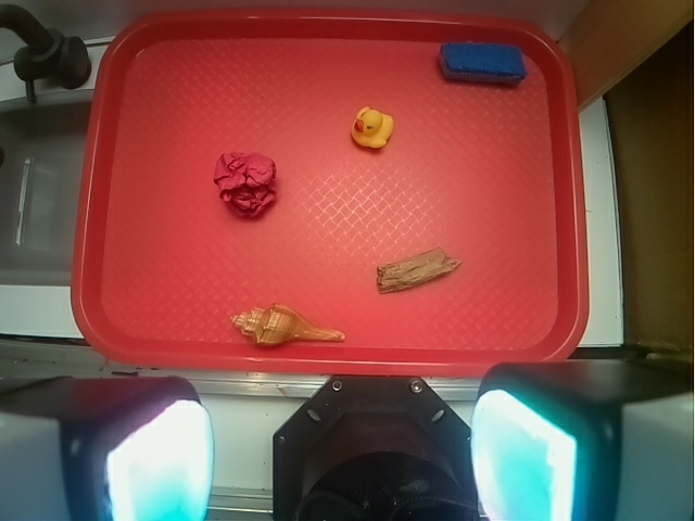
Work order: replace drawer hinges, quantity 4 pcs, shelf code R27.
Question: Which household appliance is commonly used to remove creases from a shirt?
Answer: An iron

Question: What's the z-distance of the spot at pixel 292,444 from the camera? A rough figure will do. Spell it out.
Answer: Ten inches.

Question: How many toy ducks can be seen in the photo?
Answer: Just one

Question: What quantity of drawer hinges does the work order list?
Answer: 4 pcs

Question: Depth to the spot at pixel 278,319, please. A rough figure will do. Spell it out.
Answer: Eleven inches.

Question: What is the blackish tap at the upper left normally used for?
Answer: Running water into a sink

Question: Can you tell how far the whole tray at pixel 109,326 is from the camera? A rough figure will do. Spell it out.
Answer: Twelve inches.

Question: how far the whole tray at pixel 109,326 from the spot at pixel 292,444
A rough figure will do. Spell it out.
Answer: Seven inches.

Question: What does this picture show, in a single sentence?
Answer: A red tray beside a sink holds a small yellow duck, a blue block, a crumpled pinkish-red ball, a piece of wood or bark and a spiral seashell, with parts of a robot gripper at the bottom edge.

